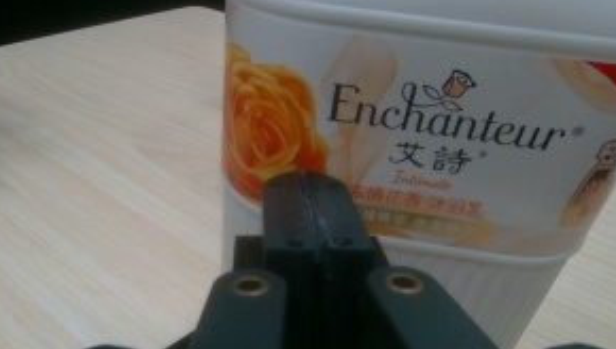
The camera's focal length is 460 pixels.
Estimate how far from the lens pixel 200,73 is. About 19.0 in
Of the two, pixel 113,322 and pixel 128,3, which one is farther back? Pixel 128,3
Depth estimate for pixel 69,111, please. About 15.1 in
